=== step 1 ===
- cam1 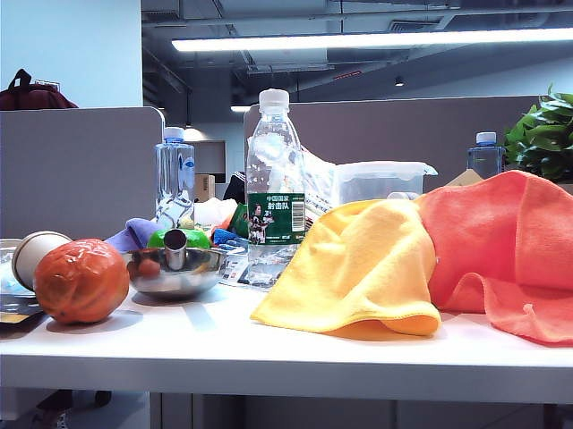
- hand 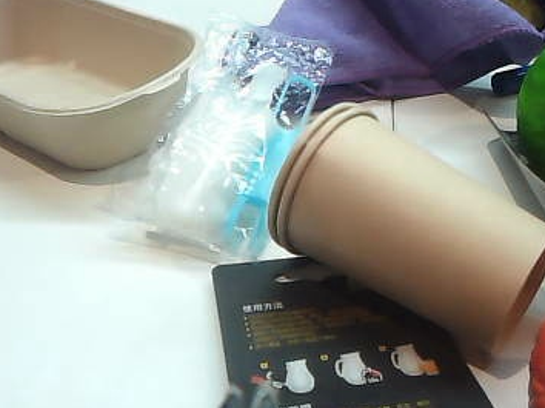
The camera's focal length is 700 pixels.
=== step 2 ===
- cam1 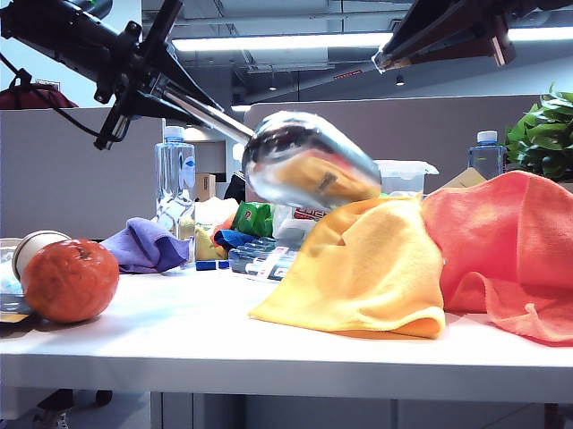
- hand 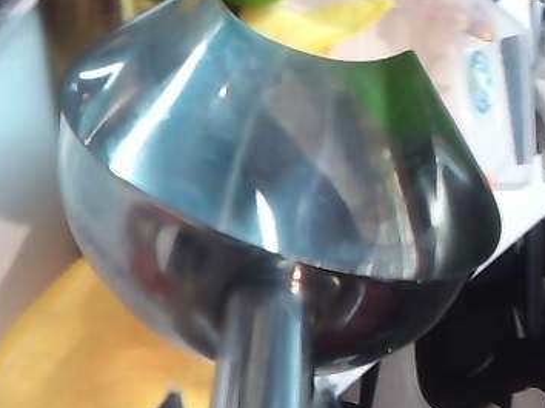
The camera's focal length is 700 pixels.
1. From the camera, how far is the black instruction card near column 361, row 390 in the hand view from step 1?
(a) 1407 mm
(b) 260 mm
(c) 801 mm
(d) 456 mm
b
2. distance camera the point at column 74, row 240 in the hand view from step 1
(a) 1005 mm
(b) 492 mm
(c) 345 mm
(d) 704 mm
c
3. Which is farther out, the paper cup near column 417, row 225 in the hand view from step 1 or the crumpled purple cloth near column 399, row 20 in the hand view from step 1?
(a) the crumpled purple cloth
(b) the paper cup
a
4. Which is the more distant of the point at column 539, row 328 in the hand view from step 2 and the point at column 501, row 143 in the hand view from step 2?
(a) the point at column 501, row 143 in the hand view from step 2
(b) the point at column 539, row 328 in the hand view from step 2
b
